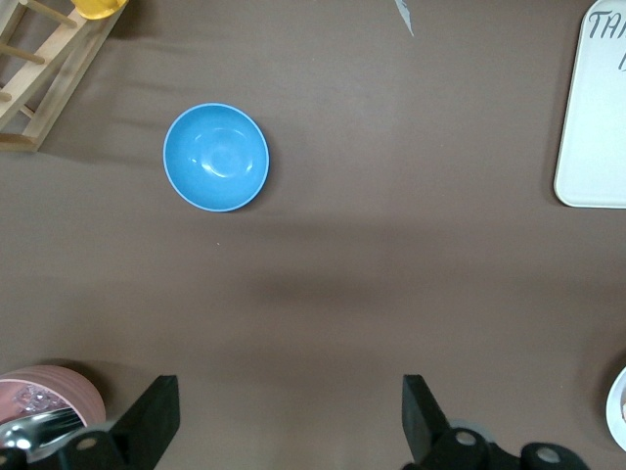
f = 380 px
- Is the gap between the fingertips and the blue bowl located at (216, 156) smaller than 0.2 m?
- No.
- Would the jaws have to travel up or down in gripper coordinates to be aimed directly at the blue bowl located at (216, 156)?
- Up.
